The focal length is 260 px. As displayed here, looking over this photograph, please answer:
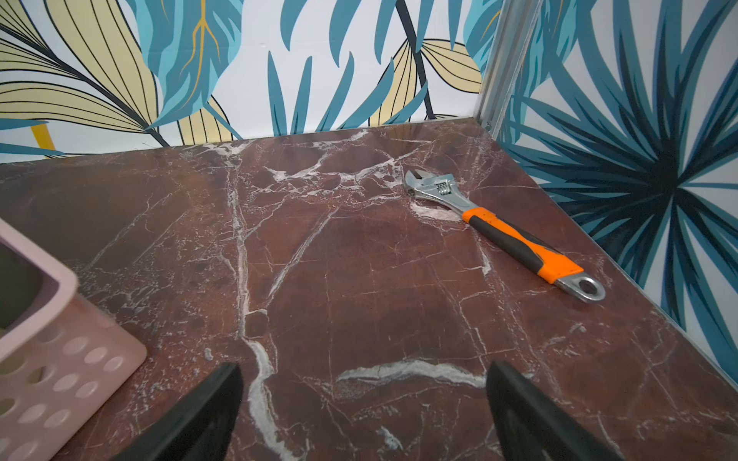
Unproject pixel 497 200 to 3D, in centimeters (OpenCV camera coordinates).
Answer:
(15.1, -2.8, 28.9)

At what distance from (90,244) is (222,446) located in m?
0.284

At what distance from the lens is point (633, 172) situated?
0.865ft

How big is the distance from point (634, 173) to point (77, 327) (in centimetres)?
45.5

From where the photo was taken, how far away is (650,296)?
10.40 inches

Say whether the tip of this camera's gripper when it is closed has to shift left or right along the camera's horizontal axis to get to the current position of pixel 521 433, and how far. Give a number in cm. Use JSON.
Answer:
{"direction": "right", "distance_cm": 4.9}

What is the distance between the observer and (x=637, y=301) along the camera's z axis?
208 millimetres

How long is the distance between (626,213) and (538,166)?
0.130 metres

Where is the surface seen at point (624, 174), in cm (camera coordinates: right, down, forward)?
(27.6, -5.1, 27.2)

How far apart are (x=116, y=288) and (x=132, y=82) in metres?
0.282

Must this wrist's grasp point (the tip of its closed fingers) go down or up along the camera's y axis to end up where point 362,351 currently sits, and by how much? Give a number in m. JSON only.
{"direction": "down", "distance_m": 0.033}

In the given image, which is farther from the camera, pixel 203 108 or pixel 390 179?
pixel 203 108

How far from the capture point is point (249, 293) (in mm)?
218

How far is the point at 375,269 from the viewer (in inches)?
9.13

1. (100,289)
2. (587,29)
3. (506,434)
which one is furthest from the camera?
(587,29)

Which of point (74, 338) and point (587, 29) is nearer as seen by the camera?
point (74, 338)

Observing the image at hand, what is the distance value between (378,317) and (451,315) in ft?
0.189

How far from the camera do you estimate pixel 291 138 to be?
387mm

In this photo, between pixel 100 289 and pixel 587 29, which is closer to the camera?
pixel 100 289

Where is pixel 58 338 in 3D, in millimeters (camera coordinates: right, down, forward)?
(-150, 51, 128)

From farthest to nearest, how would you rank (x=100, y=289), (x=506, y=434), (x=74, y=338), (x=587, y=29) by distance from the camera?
1. (x=587, y=29)
2. (x=100, y=289)
3. (x=74, y=338)
4. (x=506, y=434)

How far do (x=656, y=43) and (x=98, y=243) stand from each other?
55.4 cm

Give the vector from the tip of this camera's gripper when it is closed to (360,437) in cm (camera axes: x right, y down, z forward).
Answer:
(-0.2, 6.6, 5.9)

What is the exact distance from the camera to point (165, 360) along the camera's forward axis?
184 millimetres

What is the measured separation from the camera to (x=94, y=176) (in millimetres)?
330

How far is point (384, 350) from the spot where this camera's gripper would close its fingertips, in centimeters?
9.9

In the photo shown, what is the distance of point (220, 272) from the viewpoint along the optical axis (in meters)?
0.232
